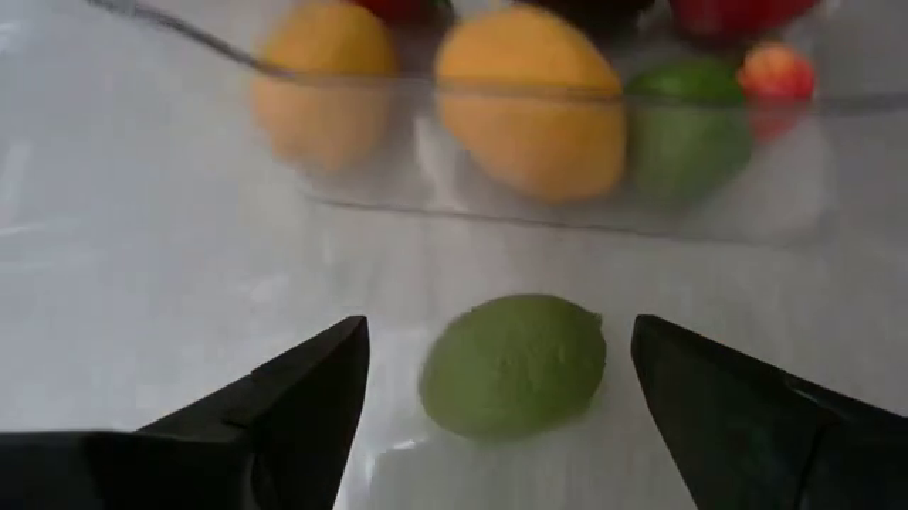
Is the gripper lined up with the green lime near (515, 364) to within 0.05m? yes
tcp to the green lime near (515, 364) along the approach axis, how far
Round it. Approximately 2cm.
